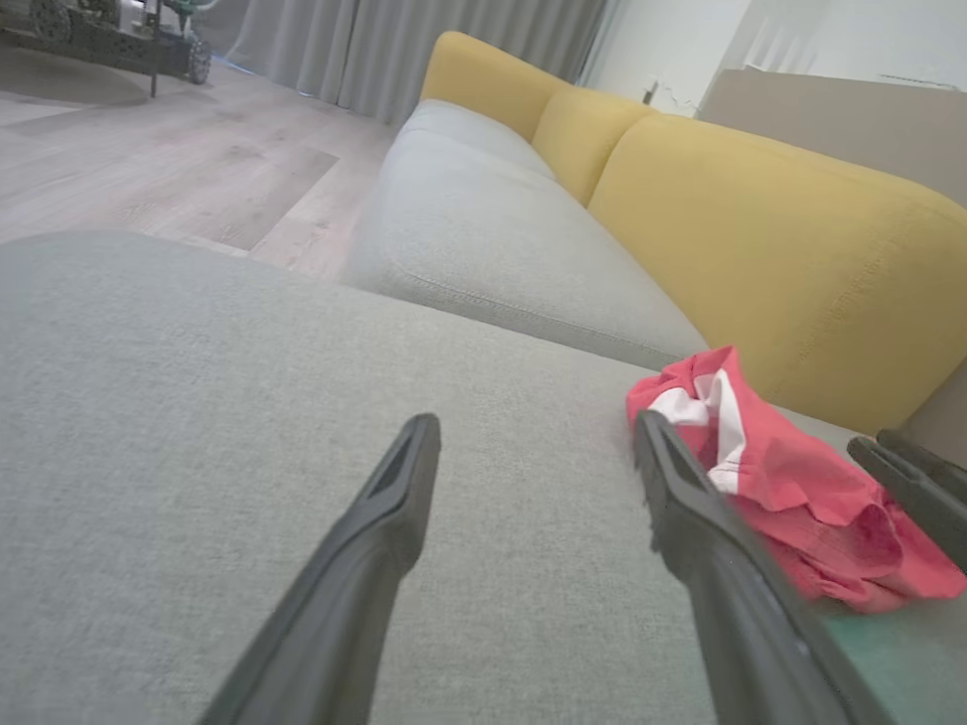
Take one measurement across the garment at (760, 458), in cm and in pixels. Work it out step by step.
True size ≈ 20.5 cm
Endpoints: (669, 366), (903, 602)
Size in pixels = sqrt((903 - 669)^2 + (602 - 366)^2) = 332 px
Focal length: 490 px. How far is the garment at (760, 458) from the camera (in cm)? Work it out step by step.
Depth = focal length * true size / size in pixels = 490 * 20.5 / 332 = 30.3 cm
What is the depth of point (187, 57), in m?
2.188
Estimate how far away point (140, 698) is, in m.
0.145
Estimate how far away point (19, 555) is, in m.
0.161
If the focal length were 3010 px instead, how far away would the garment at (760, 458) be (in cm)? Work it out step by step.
Depth = focal length * true size / size in pixels = 3010 * 20.5 / 332 = 185.9 cm
